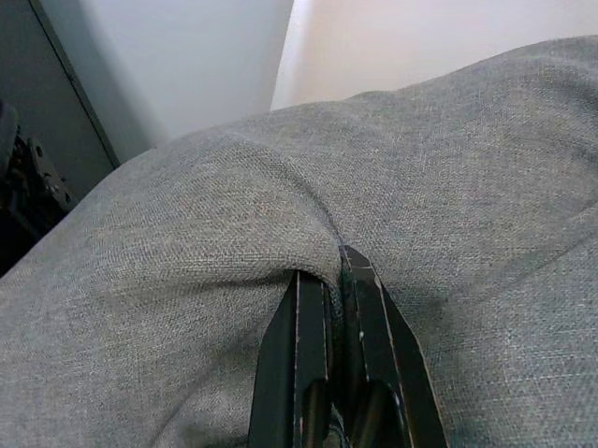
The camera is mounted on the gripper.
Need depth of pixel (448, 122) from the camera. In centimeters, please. Estimated at 13 centimeters.
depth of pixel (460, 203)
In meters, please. About 0.11 meters from the camera.
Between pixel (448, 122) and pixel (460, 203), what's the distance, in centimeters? Roughly 3 centimeters.
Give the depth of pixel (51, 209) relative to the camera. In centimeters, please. About 27 centimeters from the camera.
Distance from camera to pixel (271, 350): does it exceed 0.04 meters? yes
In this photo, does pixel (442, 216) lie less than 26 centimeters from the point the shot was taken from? yes
